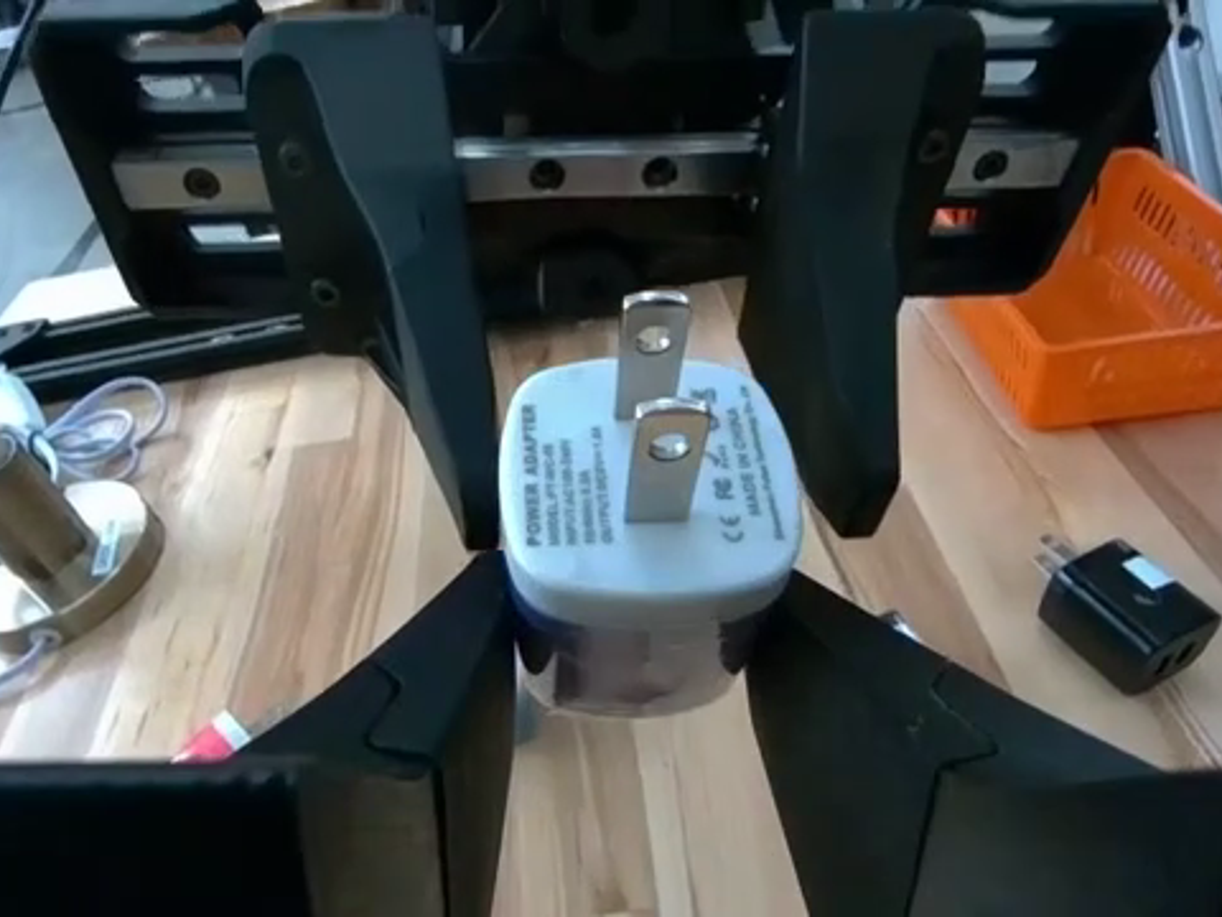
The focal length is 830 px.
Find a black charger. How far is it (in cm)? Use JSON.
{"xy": [1126, 612], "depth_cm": 26.3}
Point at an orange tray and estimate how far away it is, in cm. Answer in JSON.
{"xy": [1146, 268], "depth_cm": 40.8}
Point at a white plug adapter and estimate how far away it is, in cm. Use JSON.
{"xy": [642, 497], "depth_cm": 7.5}
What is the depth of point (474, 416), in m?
0.10
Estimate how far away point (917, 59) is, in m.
0.12
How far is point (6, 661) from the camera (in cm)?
38.3
